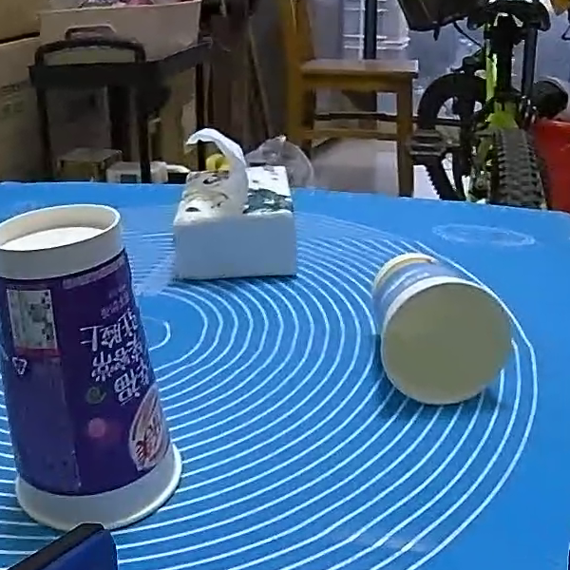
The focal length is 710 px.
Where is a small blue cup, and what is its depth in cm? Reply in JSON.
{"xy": [442, 329], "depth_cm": 35.6}
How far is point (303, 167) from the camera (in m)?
1.844
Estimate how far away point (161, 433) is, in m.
0.297
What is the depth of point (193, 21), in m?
1.034
